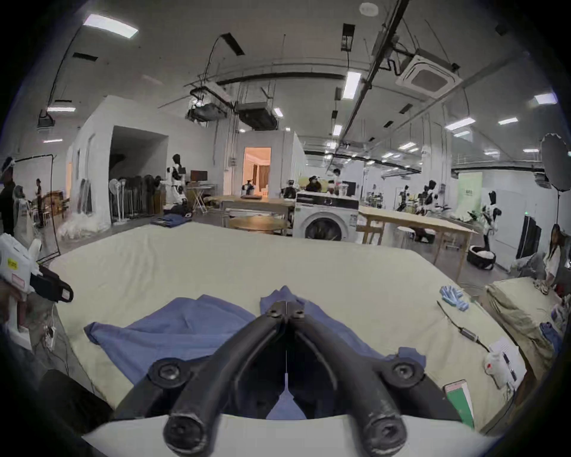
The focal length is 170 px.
Say which is more distant from the camera: the spot at (323, 201) or the spot at (340, 251). Answer in JSON.
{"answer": "spot at (323, 201)"}
What is the depth value of the spot at (302, 280) (mm)? Answer in JSON.
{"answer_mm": 596}
I'm wondering how far the spot at (139, 213) is from the spot at (340, 251). Report lengths in mm. Answer in JSON.
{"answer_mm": 5224}
Between the spot at (285, 139) and the spot at (183, 301), which is at greater depth? Answer in JSON.
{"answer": "spot at (285, 139)"}
Which is nearest the camera out of the spot at (415, 294) and the spot at (139, 213)? Answer in JSON.
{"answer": "spot at (415, 294)"}
From the spot at (323, 201), how far is the spot at (415, 294) (mm)? Answer in JSON.
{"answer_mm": 1104}
